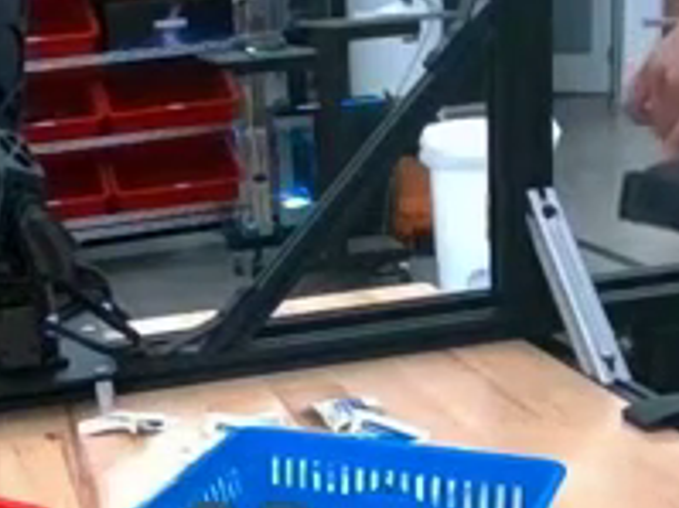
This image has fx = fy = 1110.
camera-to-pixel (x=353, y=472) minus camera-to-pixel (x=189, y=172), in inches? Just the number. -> -108.6
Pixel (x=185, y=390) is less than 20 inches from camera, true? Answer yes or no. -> No.
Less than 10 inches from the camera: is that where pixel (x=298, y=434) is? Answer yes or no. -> No.
